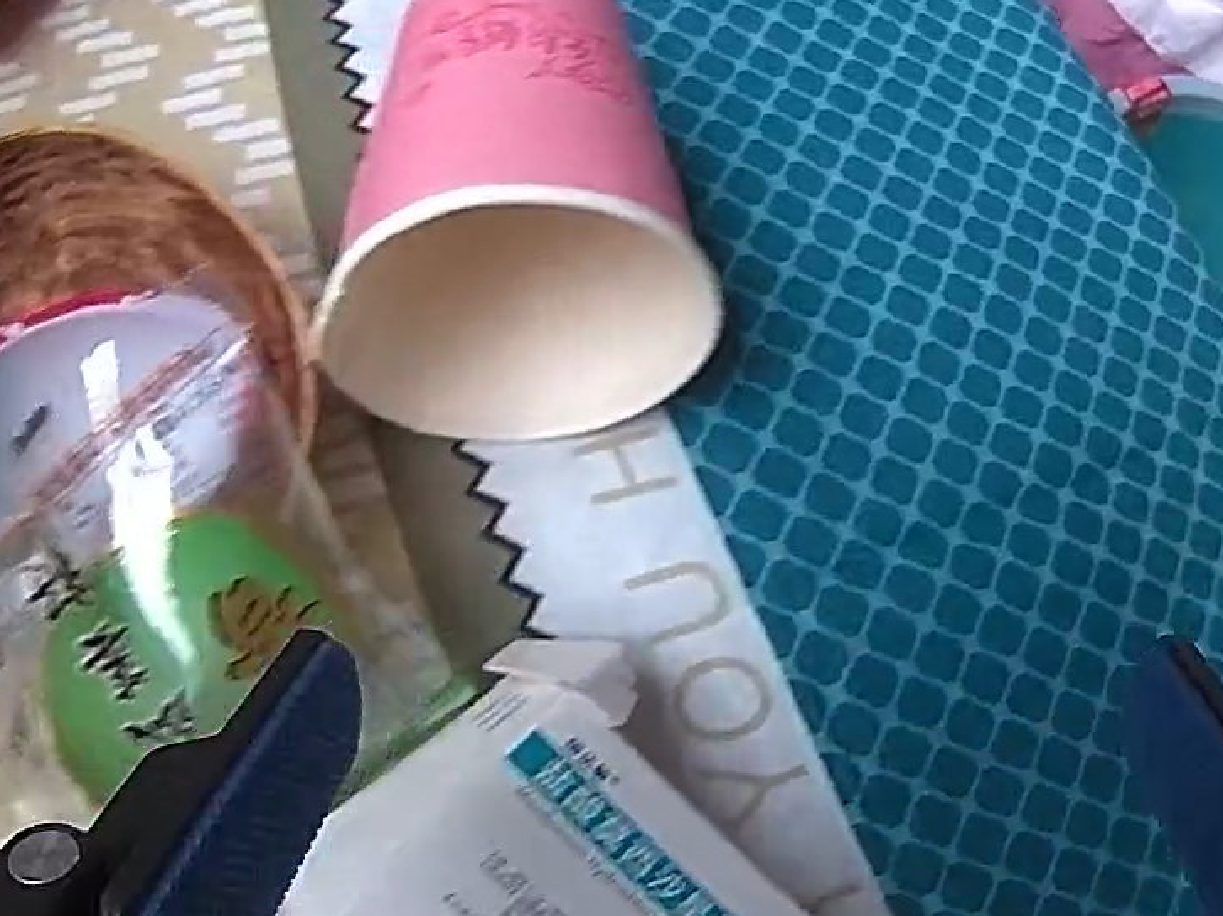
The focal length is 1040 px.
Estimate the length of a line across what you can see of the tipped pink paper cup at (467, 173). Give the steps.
Real span: about 9.4 cm
Endpoints: (408, 10), (563, 437)
Span in pixels = sqrt((563 - 408)^2 + (437 - 10)^2) = 454 px
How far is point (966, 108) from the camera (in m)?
0.291
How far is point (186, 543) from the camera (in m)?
0.129
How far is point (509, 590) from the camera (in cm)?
19.5
